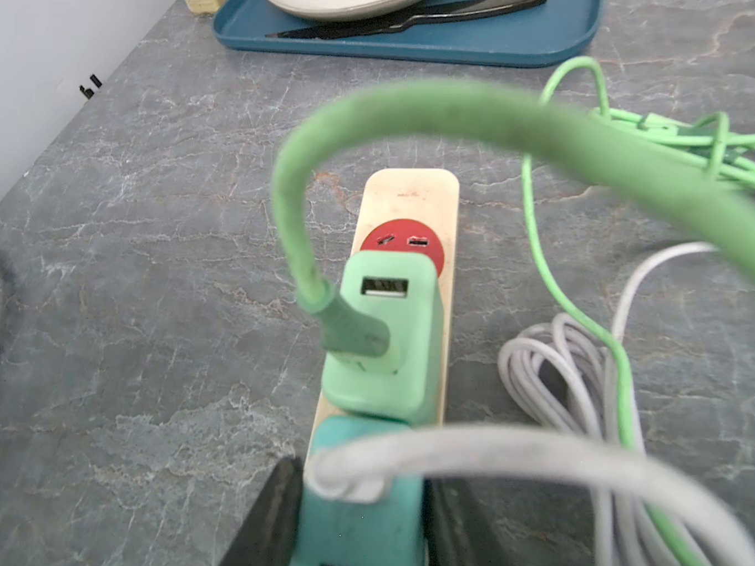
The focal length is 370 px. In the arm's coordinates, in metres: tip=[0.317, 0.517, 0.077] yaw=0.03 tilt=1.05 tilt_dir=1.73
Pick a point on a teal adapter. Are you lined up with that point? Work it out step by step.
Teal adapter: pixel (359, 544)
Where the gripper would land, going straight down: (363, 473)
Error right in the image: about 0.003 m
Error up in the image: about -0.013 m
Image right, in the arm's axes = (cos(yaw), sin(yaw)) = (cos(0.03), sin(0.03)) = (1.000, 0.030)
Image up, in the arm's axes = (-sin(yaw), cos(yaw)) = (-0.030, 1.000)
Move = error right * image right + error up * image up = 0.003 * (1.000, 0.030) + (-0.013) * (-0.030, 1.000) = (0.003, -0.013) m
Goal = tip + move = (0.317, 0.517) + (0.003, -0.013) = (0.320, 0.504) m
Length of the move = sqrt(0.003^2 + (-0.013)^2) = 0.013 m
Lined up (within 0.02 m)? 0.013 < 0.02, so yes
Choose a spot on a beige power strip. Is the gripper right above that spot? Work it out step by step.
Beige power strip: pixel (403, 193)
Where the gripper would land, going straight down: (363, 473)
Error right in the image: about 0.013 m
Error up in the image: about 0.108 m
Image right, in the arm's axes = (cos(yaw), sin(yaw)) = (cos(0.03), sin(0.03)) = (1.000, 0.030)
Image up, in the arm's axes = (-sin(yaw), cos(yaw)) = (-0.030, 1.000)
Move = error right * image right + error up * image up = 0.013 * (1.000, 0.030) + 0.108 * (-0.030, 1.000) = (0.010, 0.108) m
Goal = tip + move = (0.317, 0.517) + (0.010, 0.108) = (0.327, 0.625) m
Length of the move = sqrt(0.010^2 + 0.108^2) = 0.108 m
Lined up (within 0.02 m)? 0.108 >= 0.02, so no
